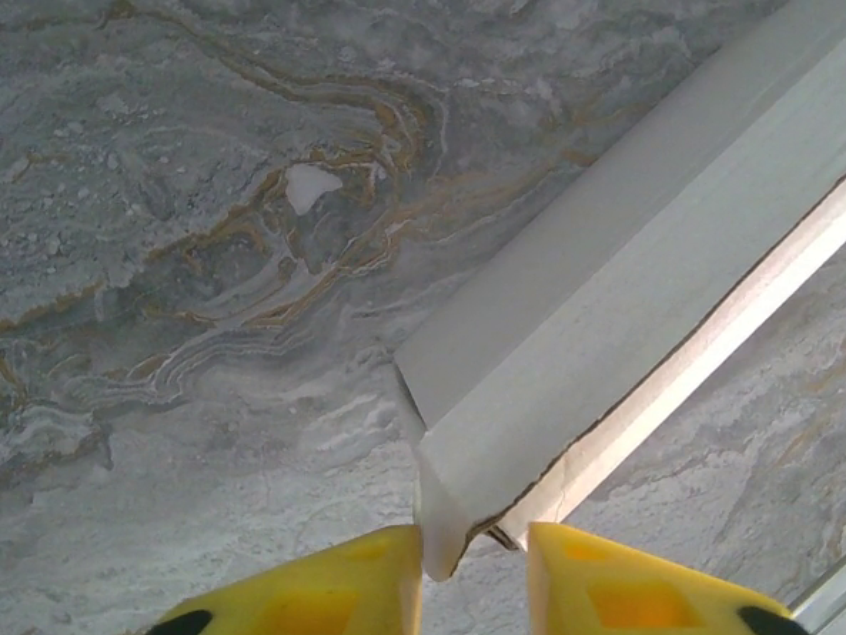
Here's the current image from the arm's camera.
1. What does the arm have to do, in the gripper's frame, to bring its fingertips to the white slab at pixel (829, 84)?
7.5 centimeters to the right; 7.1 centimeters up; 6.1 centimeters forward.
